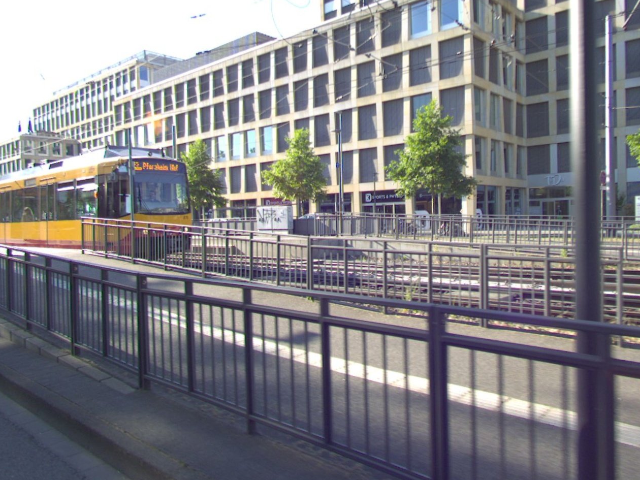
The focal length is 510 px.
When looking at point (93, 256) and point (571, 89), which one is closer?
point (571, 89)

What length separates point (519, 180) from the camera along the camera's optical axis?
148 ft

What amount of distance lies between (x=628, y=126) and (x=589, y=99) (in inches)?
1802

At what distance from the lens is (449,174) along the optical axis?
3221cm

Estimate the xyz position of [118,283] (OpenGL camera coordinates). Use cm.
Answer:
(-368, -76, -944)

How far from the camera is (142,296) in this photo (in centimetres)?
827

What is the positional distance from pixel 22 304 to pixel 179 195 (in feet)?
33.9

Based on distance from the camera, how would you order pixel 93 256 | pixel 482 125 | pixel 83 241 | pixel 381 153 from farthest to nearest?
1. pixel 381 153
2. pixel 482 125
3. pixel 83 241
4. pixel 93 256

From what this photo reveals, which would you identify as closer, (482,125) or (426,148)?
(426,148)

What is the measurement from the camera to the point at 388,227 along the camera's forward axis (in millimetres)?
17787

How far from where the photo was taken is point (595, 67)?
6.47 ft

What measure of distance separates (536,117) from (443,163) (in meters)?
19.1

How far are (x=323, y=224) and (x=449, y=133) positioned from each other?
1617 cm

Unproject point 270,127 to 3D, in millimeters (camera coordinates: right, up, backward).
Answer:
(-5122, 11522, -53252)

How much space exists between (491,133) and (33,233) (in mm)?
33239

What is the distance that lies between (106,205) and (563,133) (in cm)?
4026

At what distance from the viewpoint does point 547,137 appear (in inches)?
1735

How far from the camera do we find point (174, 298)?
8.01 metres

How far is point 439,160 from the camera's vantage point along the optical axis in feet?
105

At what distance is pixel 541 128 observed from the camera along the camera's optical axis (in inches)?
1762

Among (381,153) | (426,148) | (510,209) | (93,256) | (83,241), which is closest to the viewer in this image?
(93,256)

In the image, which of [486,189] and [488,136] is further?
[486,189]

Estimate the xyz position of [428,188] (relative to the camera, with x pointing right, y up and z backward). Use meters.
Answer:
(7.36, 3.41, -33.82)
